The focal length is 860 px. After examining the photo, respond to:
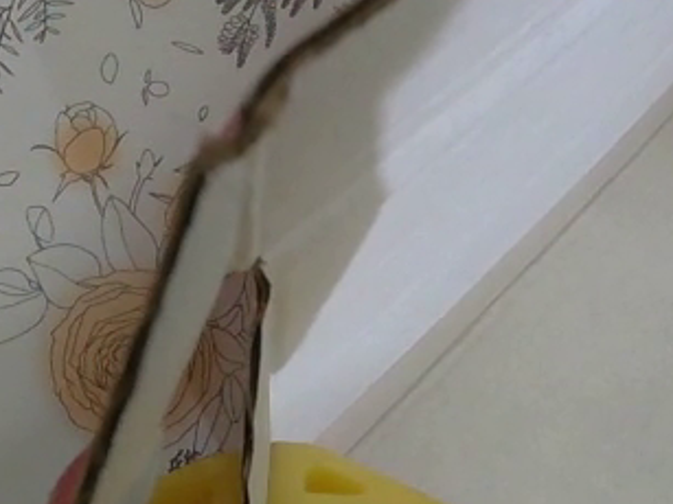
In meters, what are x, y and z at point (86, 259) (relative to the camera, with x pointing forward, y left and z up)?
(0.206, 0.062, -0.002)

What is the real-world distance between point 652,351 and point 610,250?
0.027 metres

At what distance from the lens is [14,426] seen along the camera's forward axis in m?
0.194

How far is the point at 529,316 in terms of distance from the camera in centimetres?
22.7

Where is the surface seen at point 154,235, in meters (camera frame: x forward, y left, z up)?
(0.212, 0.046, 0.004)

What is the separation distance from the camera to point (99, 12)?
22.1 centimetres

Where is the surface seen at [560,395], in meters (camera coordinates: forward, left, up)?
(0.222, -0.055, -0.035)

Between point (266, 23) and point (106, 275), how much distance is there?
0.083 metres

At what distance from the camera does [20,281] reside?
0.201 meters

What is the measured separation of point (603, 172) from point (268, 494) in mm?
181

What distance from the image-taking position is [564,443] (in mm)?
219

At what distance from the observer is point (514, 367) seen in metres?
0.222

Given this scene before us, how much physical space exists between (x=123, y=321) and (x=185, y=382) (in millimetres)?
21

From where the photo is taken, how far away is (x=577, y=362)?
226mm

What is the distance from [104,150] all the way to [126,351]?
5.2 centimetres

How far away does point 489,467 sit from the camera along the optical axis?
0.214 metres

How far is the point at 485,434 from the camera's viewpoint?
0.710 feet

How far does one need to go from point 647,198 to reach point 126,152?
5.58 inches
